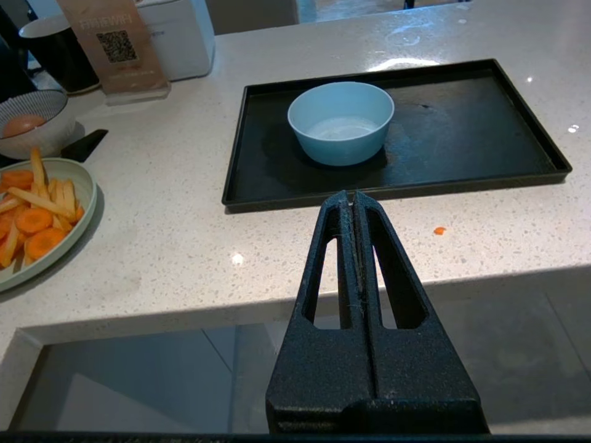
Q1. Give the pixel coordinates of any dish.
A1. <341, 122>

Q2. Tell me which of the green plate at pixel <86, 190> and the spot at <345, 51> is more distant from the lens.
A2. the spot at <345, 51>

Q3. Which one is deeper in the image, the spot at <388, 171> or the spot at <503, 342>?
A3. the spot at <503, 342>

